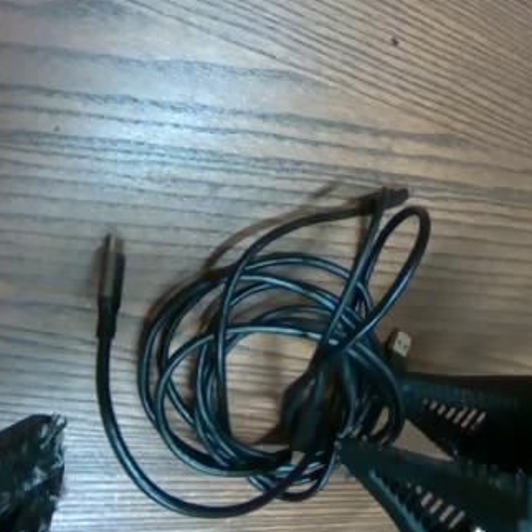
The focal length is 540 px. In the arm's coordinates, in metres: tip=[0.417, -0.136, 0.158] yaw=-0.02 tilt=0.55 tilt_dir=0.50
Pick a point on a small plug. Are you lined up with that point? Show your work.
Small plug: pixel (109, 286)
Going straight down, the gripper lands at: (153, 270)
Error right in the image ~ -0.019 m
Error up in the image ~ -0.005 m
Image right, in the arm's axes = (cos(yaw), sin(yaw)) = (cos(-0.02), sin(-0.02)) = (1.000, -0.020)
Image up, in the arm's axes = (-sin(yaw), cos(yaw)) = (0.020, 1.000)
Move = error right * image right + error up * image up = -0.019 * (1.000, -0.020) + (-0.005) * (0.020, 1.000) = (-0.019, -0.005) m
Goal = tip + move = (0.417, -0.136) + (-0.019, -0.005) = (0.398, -0.141) m
Length of the move = sqrt((-0.019)**2 + (-0.005)**2) = 0.01965 m
Lined up (within 0.02 m)? 0.01965 < 0.02, so yes
